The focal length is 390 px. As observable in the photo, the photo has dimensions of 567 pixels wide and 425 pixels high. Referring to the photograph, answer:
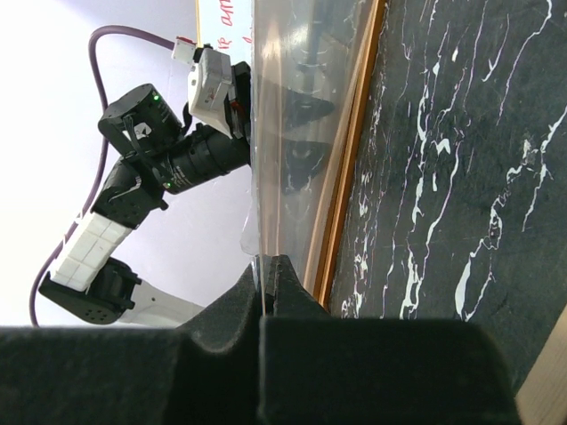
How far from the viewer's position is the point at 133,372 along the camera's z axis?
0.101 ft

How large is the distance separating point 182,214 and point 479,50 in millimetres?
914

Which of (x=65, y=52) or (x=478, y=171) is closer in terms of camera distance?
(x=478, y=171)

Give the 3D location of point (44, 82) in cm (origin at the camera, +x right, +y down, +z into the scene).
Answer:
(-55.5, -30.2, 89.7)

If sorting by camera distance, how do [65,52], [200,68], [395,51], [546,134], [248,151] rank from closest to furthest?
[546,134], [395,51], [200,68], [248,151], [65,52]

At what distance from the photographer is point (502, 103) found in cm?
15.8

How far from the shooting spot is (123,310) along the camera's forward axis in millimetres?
614

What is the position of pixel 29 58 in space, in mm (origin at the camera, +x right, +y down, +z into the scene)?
(-575, -350, 879)

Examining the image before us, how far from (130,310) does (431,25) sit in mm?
587

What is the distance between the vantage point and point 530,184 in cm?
13.9

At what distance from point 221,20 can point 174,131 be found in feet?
1.617

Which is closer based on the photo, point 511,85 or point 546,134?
point 546,134

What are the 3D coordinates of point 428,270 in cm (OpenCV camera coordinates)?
(8.2, 3.3, 21.5)

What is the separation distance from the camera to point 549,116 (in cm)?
13.2

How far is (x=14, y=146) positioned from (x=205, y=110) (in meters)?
0.824

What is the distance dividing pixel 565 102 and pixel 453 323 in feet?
0.422

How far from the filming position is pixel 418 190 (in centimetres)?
23.6

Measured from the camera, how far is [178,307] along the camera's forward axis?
0.682 metres

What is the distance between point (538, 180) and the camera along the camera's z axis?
0.134 meters

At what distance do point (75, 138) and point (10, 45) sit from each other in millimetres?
232

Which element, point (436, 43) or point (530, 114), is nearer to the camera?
point (530, 114)

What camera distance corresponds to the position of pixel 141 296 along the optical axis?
64.9 centimetres

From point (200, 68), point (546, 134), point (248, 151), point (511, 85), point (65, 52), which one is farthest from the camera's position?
point (65, 52)
